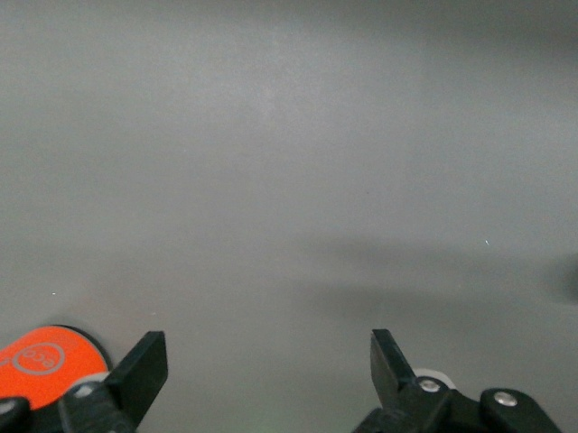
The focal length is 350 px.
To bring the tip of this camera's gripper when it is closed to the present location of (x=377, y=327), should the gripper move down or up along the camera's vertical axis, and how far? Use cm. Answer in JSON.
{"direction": "down", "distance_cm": 11.1}

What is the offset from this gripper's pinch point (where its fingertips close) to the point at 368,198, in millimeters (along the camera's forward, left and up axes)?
(359, -125, 94)

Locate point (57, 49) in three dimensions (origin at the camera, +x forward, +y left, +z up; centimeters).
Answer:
(52.7, 35.6, 26.1)

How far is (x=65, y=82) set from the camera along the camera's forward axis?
53.6 centimetres

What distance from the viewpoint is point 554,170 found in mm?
489

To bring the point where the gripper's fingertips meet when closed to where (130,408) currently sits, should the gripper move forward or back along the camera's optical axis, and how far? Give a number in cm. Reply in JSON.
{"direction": "back", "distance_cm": 4.3}

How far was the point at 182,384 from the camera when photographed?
24.50 inches

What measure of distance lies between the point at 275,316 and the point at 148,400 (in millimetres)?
455

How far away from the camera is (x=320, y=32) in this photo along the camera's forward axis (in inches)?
19.08

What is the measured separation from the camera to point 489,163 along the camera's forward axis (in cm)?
49.6

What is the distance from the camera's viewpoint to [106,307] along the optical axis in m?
0.608

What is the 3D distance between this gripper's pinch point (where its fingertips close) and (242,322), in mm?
441

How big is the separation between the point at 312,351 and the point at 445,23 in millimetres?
527

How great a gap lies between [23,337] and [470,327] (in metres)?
0.725

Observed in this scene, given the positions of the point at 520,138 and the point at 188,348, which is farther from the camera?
the point at 188,348

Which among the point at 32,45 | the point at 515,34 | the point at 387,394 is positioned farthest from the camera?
the point at 32,45

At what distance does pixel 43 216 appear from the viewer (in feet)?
1.921

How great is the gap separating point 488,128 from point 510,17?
0.142 m

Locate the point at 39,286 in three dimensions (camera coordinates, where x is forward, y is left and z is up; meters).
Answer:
(0.614, 0.447, -0.117)

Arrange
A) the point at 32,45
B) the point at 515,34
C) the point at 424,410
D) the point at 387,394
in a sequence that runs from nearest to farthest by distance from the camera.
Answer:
the point at 424,410, the point at 387,394, the point at 515,34, the point at 32,45

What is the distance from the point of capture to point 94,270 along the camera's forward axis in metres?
0.596

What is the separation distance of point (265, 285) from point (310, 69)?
0.336m

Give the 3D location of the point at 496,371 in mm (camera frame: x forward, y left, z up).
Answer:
(556, -328, -242)

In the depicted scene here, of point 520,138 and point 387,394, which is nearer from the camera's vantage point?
point 387,394

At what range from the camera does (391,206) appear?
522mm

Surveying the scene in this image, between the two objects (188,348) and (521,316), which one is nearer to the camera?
(521,316)

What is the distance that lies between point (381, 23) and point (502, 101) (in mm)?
199
